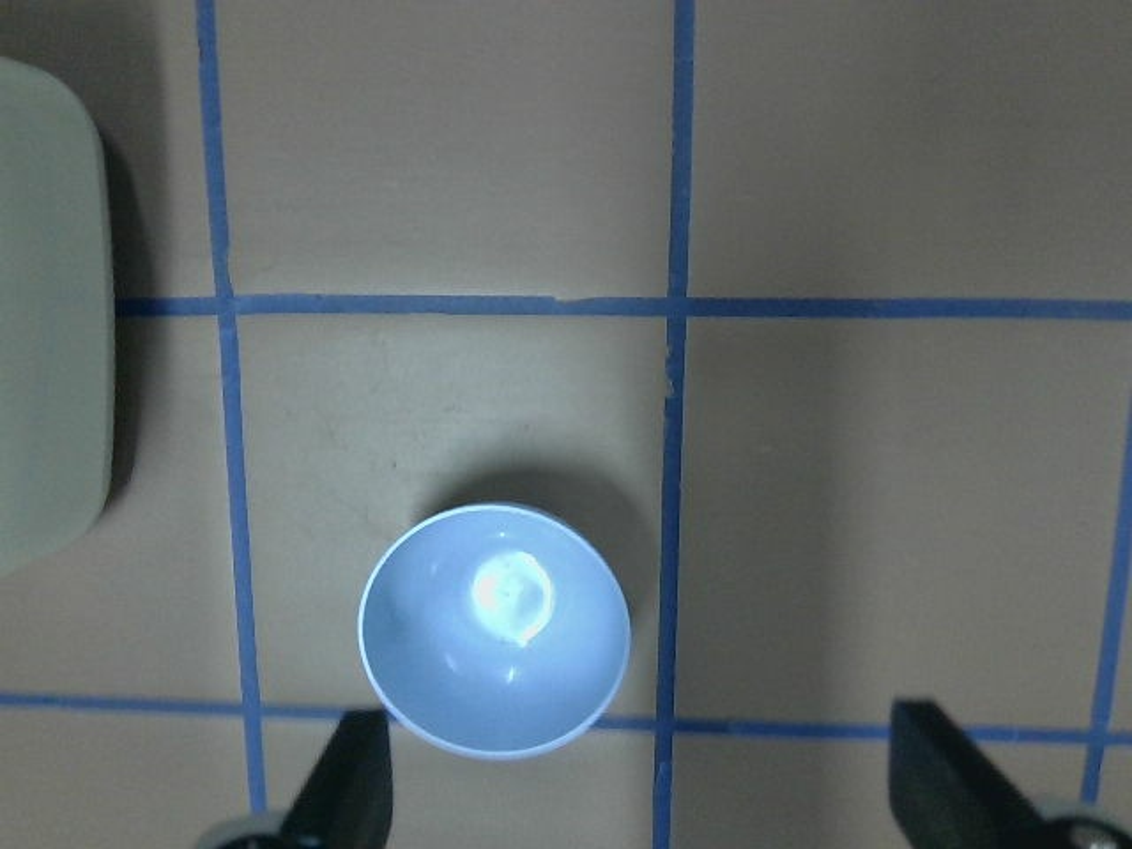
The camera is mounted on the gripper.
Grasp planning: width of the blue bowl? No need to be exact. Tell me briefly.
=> Somewhere near 13 cm.
